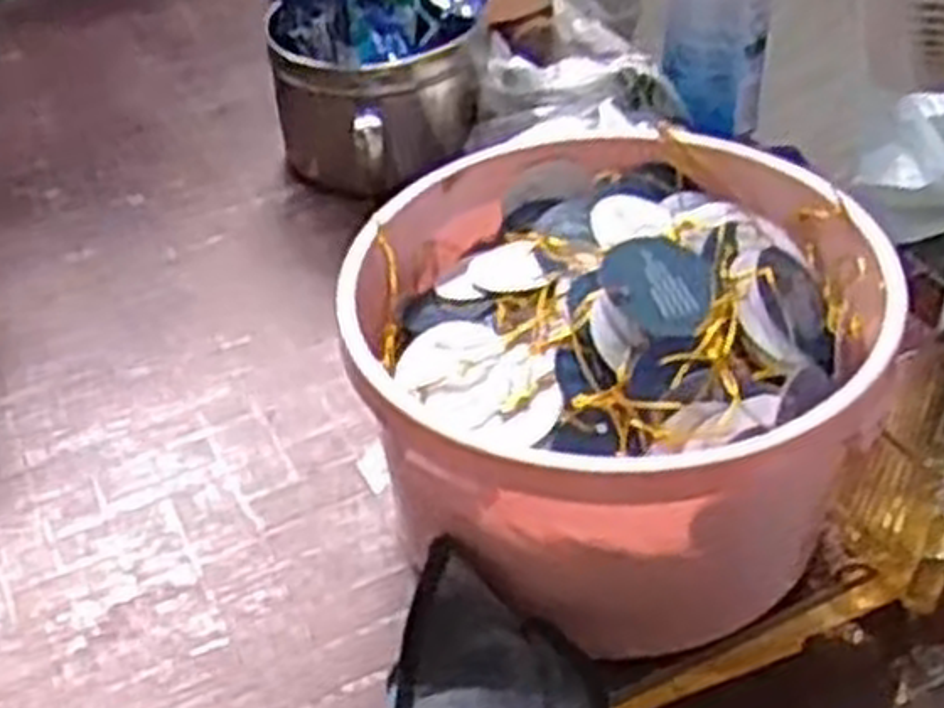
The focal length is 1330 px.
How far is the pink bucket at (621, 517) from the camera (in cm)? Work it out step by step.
Opposite edges: (337, 342), (904, 342)
Real size ~ 24.5 cm
Size in the image = 904 - 337 = 567 px
Depth = focal length * real size / size in the image = 1330 * 24.5 / 567 = 57.5 cm
